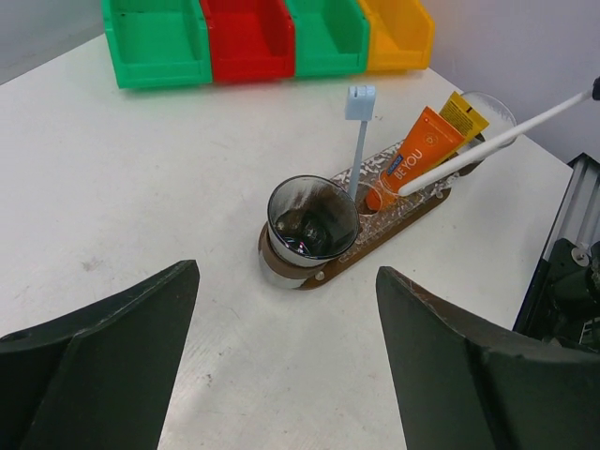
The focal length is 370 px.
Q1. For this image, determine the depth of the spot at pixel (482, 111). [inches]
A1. From where the picture was taken, the spot at pixel (482, 111) is about 17.8 inches away.

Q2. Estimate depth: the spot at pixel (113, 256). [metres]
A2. From where the picture was taken, the spot at pixel (113, 256) is about 0.400 metres away.

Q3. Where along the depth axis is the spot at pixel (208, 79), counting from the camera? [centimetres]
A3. From where the picture was taken, the spot at pixel (208, 79) is about 50.0 centimetres away.

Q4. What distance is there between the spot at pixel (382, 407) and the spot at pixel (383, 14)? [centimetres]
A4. The 3D distance between the spot at pixel (382, 407) and the spot at pixel (383, 14) comes to 65.1 centimetres.

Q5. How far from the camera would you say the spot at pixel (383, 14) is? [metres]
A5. From the lens, the spot at pixel (383, 14) is about 0.670 metres away.

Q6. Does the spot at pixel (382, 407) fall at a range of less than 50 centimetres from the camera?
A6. yes

